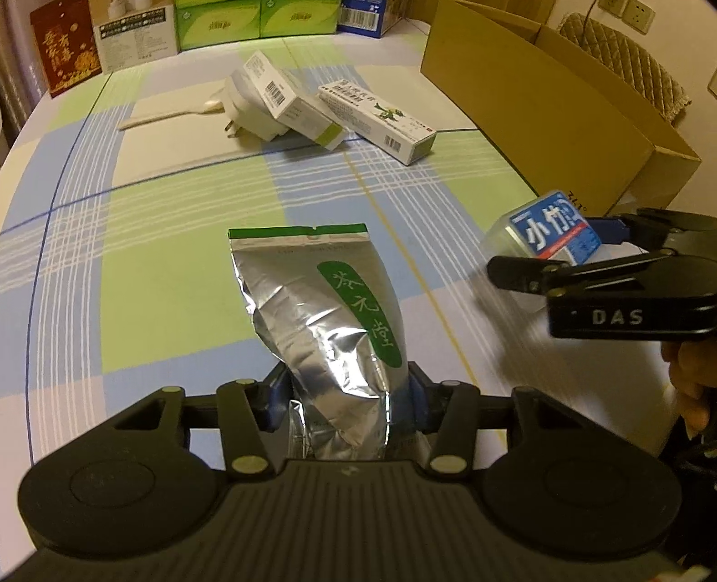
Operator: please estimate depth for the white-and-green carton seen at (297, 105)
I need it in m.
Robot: ~0.227 m
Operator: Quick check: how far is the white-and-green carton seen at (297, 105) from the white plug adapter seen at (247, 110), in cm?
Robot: ~4.4 cm
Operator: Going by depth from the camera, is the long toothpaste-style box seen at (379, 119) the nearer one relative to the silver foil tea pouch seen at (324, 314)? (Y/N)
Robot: N
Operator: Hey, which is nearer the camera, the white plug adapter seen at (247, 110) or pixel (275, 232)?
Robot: pixel (275, 232)
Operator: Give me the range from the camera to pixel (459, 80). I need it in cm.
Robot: ~34.6 cm
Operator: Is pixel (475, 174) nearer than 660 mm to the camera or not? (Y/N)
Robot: Y
